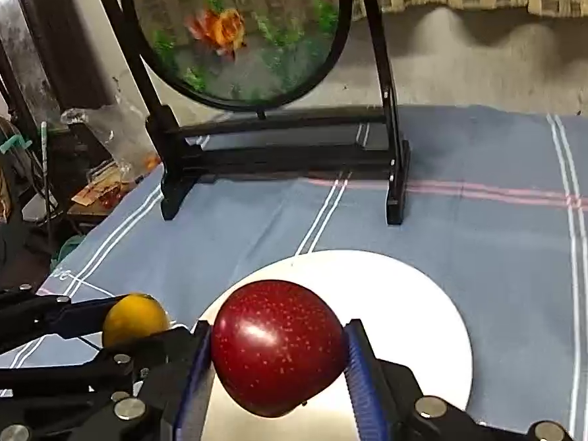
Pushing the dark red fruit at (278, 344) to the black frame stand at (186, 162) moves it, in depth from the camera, farther
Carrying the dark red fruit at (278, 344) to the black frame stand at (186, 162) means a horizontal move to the left in the frame.
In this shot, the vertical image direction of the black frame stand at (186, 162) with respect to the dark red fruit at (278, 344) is up.
